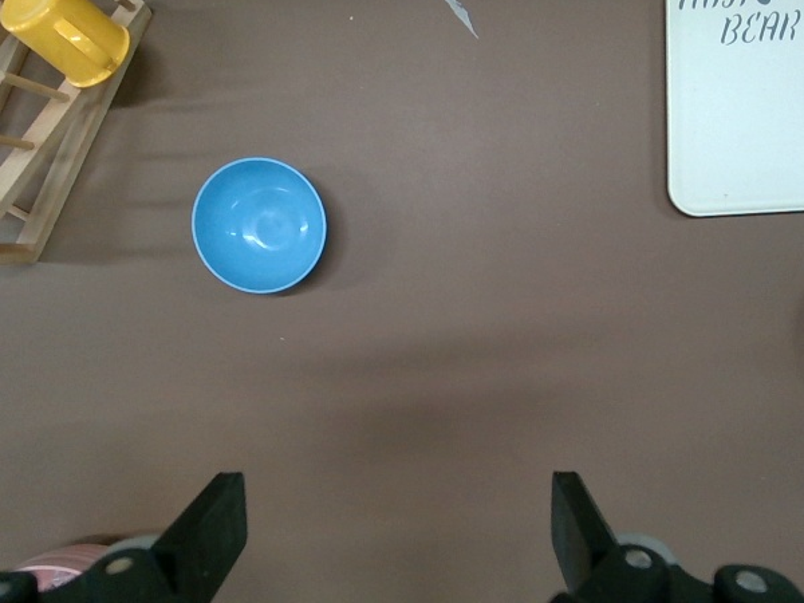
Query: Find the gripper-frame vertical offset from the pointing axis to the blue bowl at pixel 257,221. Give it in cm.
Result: 9.7 centimetres up.
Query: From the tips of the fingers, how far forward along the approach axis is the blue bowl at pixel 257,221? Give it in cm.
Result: 39.5 centimetres.
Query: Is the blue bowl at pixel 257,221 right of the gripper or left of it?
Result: Left.
